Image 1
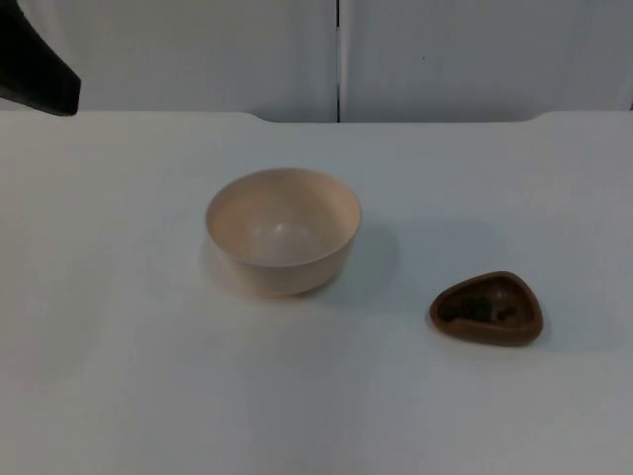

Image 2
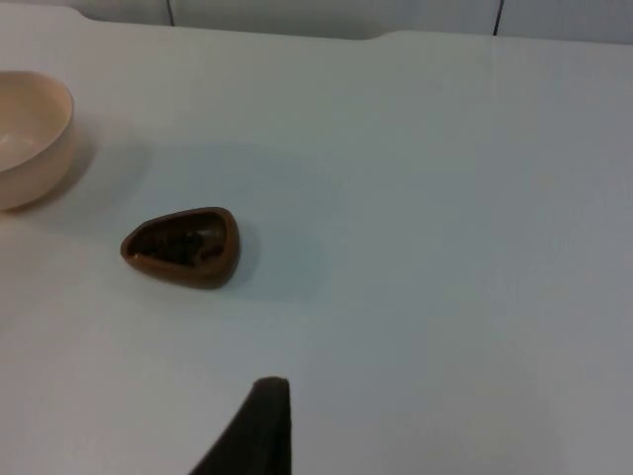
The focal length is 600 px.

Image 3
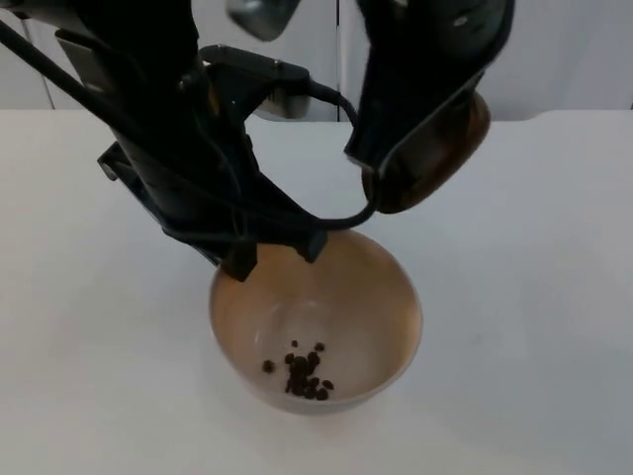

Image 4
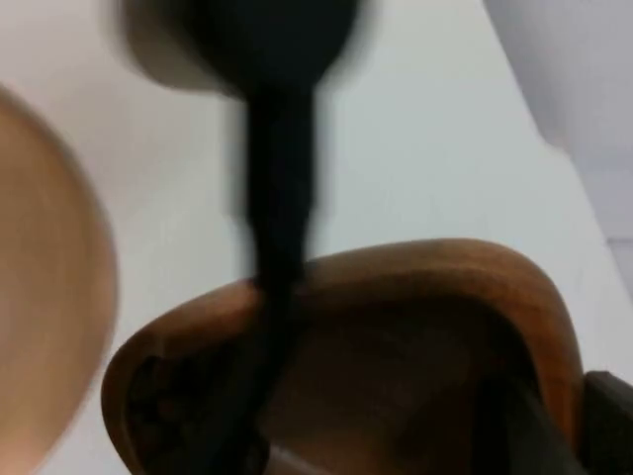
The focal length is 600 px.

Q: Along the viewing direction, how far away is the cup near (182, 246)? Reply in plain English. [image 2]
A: Around 19.7 in.
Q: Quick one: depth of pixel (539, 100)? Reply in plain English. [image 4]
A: About 21.6 in from the camera.
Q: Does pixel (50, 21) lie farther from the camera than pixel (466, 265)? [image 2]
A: yes
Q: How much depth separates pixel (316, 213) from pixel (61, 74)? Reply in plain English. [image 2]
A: Pixel (61, 74) is farther by 5.7 in.
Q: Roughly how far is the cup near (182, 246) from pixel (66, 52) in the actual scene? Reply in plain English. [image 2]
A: roughly 13.9 in
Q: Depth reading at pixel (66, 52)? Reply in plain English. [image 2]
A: 27.8 in, roughly.
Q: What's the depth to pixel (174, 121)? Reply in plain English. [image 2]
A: Around 24.5 in.
